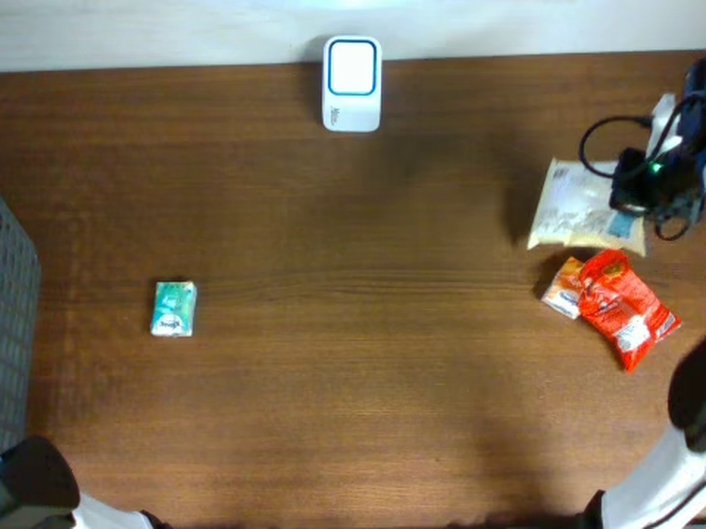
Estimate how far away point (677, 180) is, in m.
0.693
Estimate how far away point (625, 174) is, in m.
0.757
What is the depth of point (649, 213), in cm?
76.5
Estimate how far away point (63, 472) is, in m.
0.497
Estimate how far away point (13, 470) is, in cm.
41.7
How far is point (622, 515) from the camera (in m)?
0.651
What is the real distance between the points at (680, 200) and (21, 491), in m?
0.671
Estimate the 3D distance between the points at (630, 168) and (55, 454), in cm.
64.6
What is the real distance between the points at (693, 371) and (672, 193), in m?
0.262
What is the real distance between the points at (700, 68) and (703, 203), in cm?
15.7
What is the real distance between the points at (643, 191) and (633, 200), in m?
0.016
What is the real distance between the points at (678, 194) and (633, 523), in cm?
33.8
